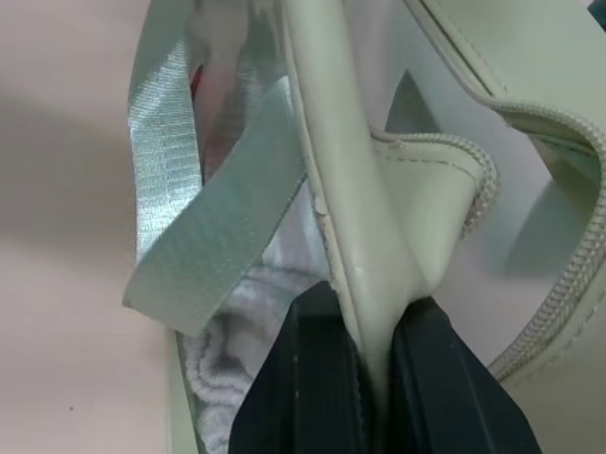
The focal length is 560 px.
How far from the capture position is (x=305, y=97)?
0.281 feet

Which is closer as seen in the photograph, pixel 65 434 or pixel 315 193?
pixel 315 193

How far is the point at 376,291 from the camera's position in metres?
0.073

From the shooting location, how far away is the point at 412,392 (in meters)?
0.064

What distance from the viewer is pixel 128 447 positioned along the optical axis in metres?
0.183

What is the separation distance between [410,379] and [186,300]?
8.7cm

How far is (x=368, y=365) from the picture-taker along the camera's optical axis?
7.2 cm

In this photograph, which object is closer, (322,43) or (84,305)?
(322,43)

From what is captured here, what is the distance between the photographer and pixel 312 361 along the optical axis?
0.067 metres

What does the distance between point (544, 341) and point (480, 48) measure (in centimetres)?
5.5

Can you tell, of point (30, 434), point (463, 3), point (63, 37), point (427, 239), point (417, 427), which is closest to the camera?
point (417, 427)

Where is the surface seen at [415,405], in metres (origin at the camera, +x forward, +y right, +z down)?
(0.063, 0.013, 0.020)

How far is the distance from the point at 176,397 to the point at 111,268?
0.061m

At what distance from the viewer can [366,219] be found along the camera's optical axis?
77 mm

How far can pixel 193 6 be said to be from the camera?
0.578 feet

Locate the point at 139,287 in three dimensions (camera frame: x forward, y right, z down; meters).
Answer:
(0.145, -0.042, 0.016)

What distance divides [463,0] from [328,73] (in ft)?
0.144

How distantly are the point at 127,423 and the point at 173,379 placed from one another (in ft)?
0.070

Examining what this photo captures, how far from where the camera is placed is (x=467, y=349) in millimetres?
72

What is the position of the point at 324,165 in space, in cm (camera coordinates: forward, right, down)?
(8.2, 0.3, -0.9)

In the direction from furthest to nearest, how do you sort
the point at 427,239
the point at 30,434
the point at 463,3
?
1. the point at 30,434
2. the point at 463,3
3. the point at 427,239

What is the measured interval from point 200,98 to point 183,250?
7.1 centimetres

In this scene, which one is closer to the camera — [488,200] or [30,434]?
[488,200]
